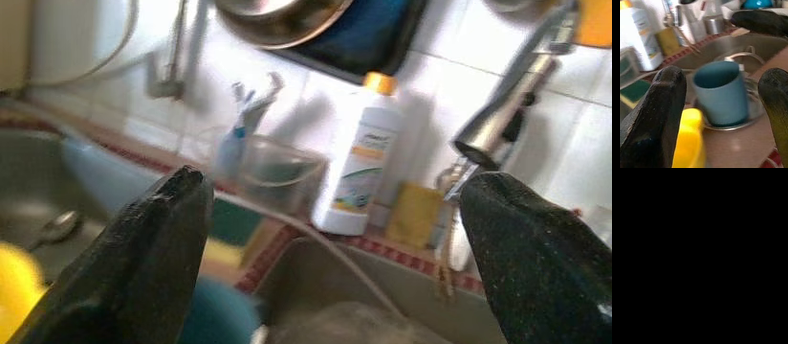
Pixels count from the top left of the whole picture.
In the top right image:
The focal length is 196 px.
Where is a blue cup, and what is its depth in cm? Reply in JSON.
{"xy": [720, 91], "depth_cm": 27.5}
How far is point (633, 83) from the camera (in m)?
0.522
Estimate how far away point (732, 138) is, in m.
0.305
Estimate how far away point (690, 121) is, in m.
0.276
